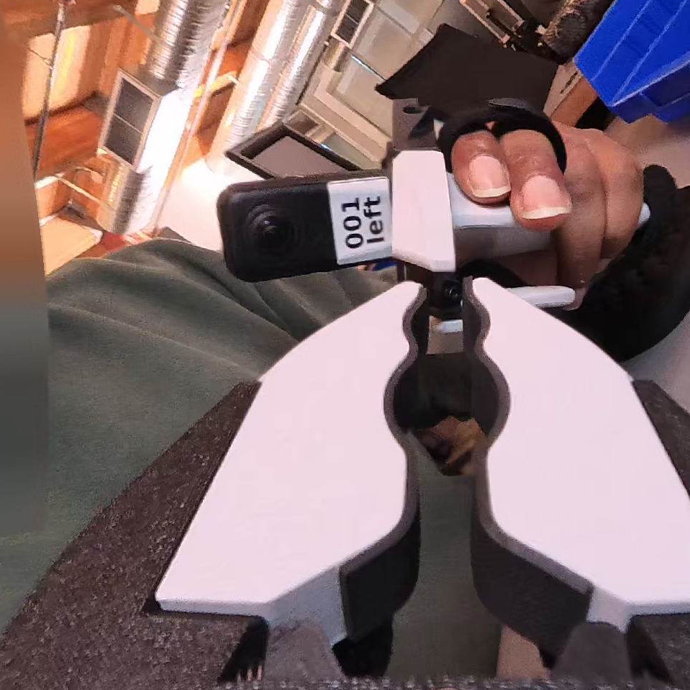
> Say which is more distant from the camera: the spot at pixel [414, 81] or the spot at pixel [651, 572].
I'd go with the spot at pixel [414, 81].
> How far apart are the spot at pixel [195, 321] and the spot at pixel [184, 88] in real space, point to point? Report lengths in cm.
451.4 cm
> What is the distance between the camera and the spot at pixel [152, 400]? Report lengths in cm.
33.3 cm, roughly.
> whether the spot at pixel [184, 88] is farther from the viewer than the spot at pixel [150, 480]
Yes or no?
Yes
